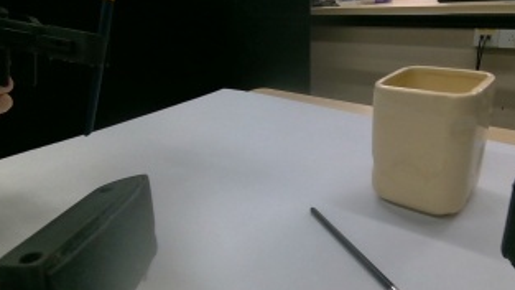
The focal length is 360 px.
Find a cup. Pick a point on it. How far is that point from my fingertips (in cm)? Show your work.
Where the fingertips would meet: pixel (323, 189), depth ≈ 11.2 cm
Cup: pixel (433, 101), depth ≈ 26.1 cm
Forward = object depth − fingertip depth = 26.1 − 11.2 = 14.9 cm
Right of the fingertips ≈ 9.3 cm
Down from the fingertips ≈ -5.3 cm
Distance = √(forward² + right² + down²) = √(14.9² + 9.3² + (-5.3)²) = 18.3 cm
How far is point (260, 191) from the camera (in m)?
0.37
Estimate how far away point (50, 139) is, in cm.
116.0
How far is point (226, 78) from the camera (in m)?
1.65
